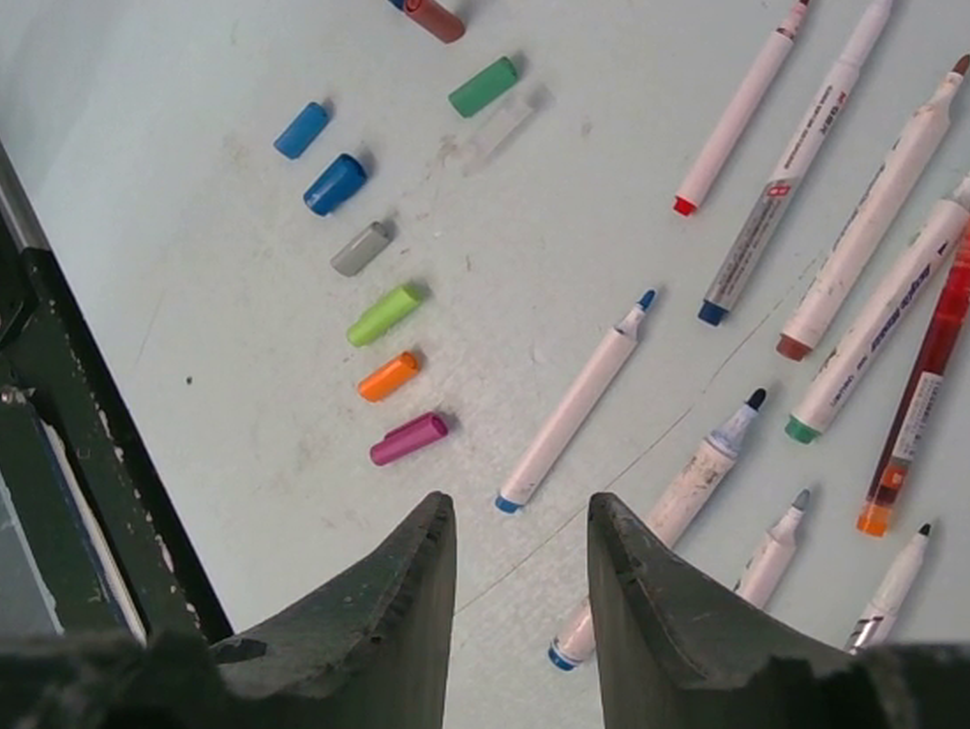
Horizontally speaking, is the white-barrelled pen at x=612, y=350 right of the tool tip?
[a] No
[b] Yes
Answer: b
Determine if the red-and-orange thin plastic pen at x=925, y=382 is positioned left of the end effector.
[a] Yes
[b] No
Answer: b
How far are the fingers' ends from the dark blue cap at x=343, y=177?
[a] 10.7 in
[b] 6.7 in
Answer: a
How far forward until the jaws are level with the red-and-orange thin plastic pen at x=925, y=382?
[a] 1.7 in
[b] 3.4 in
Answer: b
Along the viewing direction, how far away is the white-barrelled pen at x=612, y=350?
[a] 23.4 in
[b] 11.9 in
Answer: b
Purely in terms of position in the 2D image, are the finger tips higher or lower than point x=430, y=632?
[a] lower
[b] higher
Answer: b
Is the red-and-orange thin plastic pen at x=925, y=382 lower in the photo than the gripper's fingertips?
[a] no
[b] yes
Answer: a
